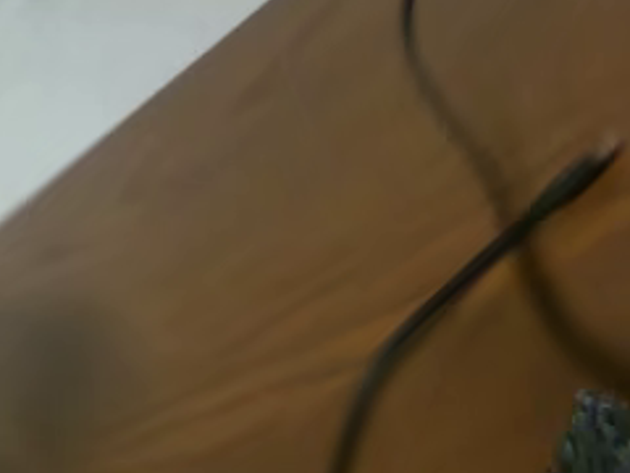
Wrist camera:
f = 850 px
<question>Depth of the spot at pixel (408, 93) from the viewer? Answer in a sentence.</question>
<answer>It's about 41.8 centimeters away.</answer>
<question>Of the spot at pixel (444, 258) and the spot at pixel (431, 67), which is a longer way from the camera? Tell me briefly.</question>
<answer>the spot at pixel (431, 67)</answer>
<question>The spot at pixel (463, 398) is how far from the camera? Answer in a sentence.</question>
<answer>I'd estimate 29.7 centimeters.</answer>
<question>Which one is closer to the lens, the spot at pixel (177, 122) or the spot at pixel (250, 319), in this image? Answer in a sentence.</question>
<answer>The spot at pixel (250, 319) is closer.</answer>
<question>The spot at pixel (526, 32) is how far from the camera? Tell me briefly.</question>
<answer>Depth: 39.3 centimeters.</answer>
